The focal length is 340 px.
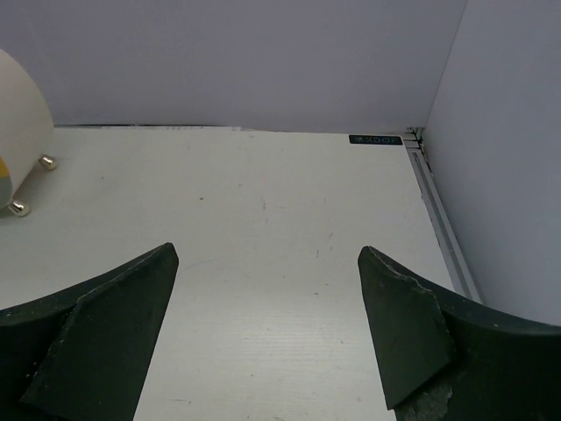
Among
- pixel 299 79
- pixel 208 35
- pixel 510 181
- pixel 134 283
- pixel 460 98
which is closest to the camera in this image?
pixel 134 283

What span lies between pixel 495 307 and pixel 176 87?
2.305 feet

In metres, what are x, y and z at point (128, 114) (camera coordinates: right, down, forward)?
(-0.347, -0.231, 0.778)

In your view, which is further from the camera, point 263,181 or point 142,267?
point 263,181

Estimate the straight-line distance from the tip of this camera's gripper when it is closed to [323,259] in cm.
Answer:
37.1

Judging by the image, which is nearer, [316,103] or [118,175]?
[118,175]

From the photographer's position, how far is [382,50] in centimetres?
65.0

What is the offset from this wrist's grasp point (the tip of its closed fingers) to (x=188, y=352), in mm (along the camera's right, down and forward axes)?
(-105, 149, 267)

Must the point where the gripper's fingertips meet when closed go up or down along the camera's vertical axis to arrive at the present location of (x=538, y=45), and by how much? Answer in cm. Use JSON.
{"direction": "up", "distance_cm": 22.2}

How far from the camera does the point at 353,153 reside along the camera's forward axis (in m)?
0.69

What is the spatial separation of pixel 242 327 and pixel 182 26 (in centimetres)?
55.2

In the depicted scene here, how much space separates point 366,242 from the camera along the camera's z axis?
53.1 centimetres

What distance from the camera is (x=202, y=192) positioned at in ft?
2.02

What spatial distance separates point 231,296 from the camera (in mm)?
469

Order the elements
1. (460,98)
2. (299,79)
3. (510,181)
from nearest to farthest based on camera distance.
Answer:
(510,181), (460,98), (299,79)

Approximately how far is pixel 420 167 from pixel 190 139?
47.4 cm

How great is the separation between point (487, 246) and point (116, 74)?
76.1 cm

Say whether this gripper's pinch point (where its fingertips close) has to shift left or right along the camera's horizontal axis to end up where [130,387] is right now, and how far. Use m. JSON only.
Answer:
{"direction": "left", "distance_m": 0.041}

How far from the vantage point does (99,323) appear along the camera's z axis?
0.09 metres

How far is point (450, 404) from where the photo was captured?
0.07 meters

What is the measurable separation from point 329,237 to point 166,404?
31.4 centimetres

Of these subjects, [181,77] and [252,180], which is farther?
[181,77]

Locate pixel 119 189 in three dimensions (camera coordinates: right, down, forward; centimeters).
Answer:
(-29.4, -4.9, 62.4)

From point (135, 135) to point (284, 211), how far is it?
400 mm

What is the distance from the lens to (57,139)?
2.415 ft

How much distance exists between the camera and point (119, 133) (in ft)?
2.46

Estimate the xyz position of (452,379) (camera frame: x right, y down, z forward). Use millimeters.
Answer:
(36, 34, 70)
